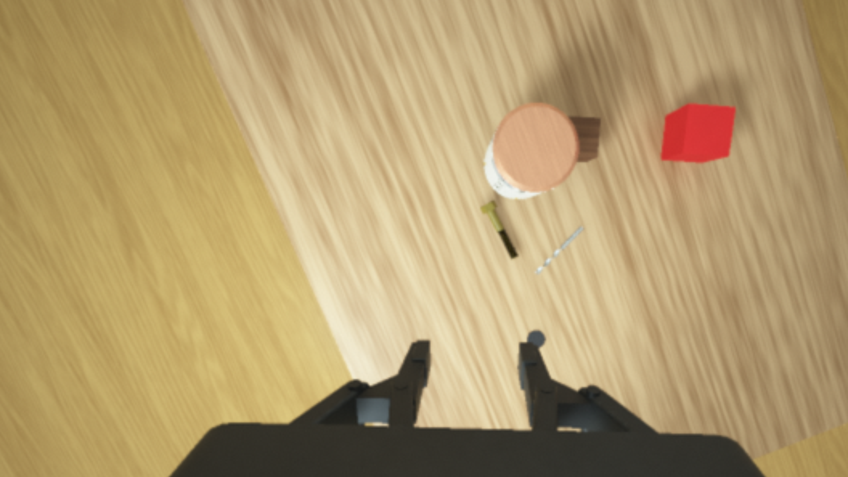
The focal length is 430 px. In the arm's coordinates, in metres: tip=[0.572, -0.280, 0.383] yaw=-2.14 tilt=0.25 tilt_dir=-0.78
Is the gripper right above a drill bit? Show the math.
Drill bit: at (559, 249)
Going straight down, the gripper lands at: (461, 270)
Error right in the image ≈ 0.109 m
Error up in the image ≈ 0.025 m
Image right, in the arm's axes = (cos(yaw), sin(yaw)) = (cos(-2.14), sin(-2.14)) = (-0.539, -0.842)
Image up, in the arm's axes = (-sin(yaw), cos(yaw)) = (0.842, -0.539)
Move = error right · image right + error up · image up = 0.109 · (-0.539, -0.842) + 0.025 · (0.842, -0.539) = (-0.038, -0.105) m
New position = tip + move = (0.572, -0.280) + (-0.038, -0.105) = (0.534, -0.385) m
Distance to move = √((-0.038)² + (-0.105)²) = 0.112 m
Lined up (within 0.02 m)? 0.112 ≥ 0.02, so no
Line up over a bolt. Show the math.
Bolt: at (498, 228)
Going straight down, the gripper lands at: (461, 270)
Error right in the image ≈ 0.039 m
Error up in the image ≈ 0.046 m
Image right, in the arm's axes = (cos(yaw), sin(yaw)) = (cos(-2.14), sin(-2.14)) = (-0.539, -0.842)
Image up, in the arm's axes = (-sin(yaw), cos(yaw)) = (0.842, -0.539)
Move = error right · image right + error up · image up = 0.039 · (-0.539, -0.842) + 0.046 · (0.842, -0.539) = (0.018, -0.058) m
New position = tip + move = (0.572, -0.280) + (0.018, -0.058) = (0.590, -0.338) m
Distance to move = √(0.018² + (-0.058)²) = 0.061 m
Lined up already (within 0.02 m)? 0.061 ≥ 0.02, so no
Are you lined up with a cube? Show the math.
Cube: at (587, 137)
Going straight down, the gripper lands at: (461, 270)
Error right in the image ≈ 0.123 m
Error up in the image ≈ 0.139 m
Image right, in the arm's axes = (cos(yaw), sin(yaw)) = (cos(-2.14), sin(-2.14)) = (-0.539, -0.842)
Image up, in the arm's axes = (-sin(yaw), cos(yaw)) = (0.842, -0.539)
Move = error right · image right + error up · image up = 0.123 · (-0.539, -0.842) + 0.139 · (0.842, -0.539) = (0.051, -0.178) m
New position = tip + move = (0.572, -0.280) + (0.051, -0.178) = (0.623, -0.458) m
Distance to move = √(0.051² + (-0.178)²) = 0.185 m
Lined up (within 0.02 m)? 0.185 ≥ 0.02, so no
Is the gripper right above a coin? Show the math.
Coin: at (537, 338)
Going straight down, the gripper lands at: (461, 270)
Error right in the image ≈ 0.088 m
Error up in the image ≈ -0.077 m
Image right, in the arm's axes = (cos(yaw), sin(yaw)) = (cos(-2.14), sin(-2.14)) = (-0.539, -0.842)
Image up, in the arm's axes = (-sin(yaw), cos(yaw)) = (0.842, -0.539)
Move = error right · image right + error up · image up = 0.088 · (-0.539, -0.842) + (-0.077) · (0.842, -0.539) = (-0.112, -0.033) m
New position = tip + move = (0.572, -0.280) + (-0.112, -0.033) = (0.460, -0.313) m
Distance to move = √((-0.112)² + (-0.033)²) = 0.117 m
Lined up (within 0.02 m)? 0.117 ≥ 0.02, so no
